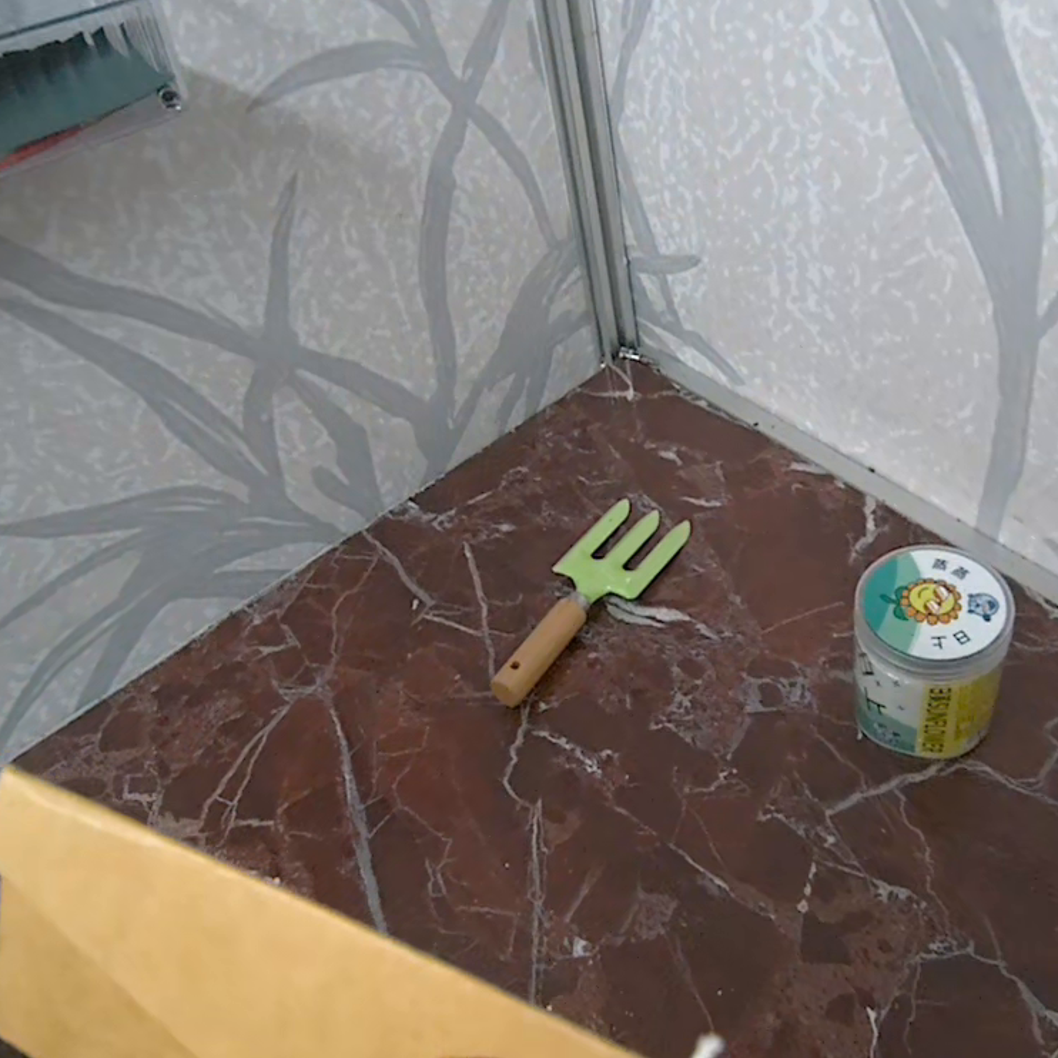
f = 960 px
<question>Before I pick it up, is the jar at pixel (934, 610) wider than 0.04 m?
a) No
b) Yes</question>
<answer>b) Yes</answer>
